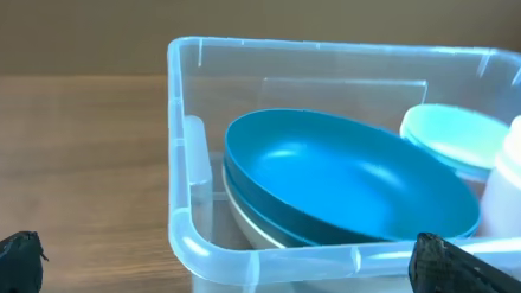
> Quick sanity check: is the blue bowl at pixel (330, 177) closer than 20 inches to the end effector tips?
yes
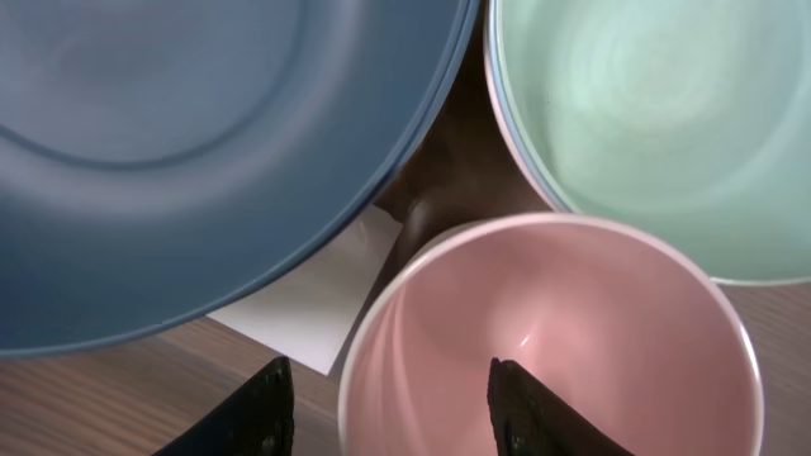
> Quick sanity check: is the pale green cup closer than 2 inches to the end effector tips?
no
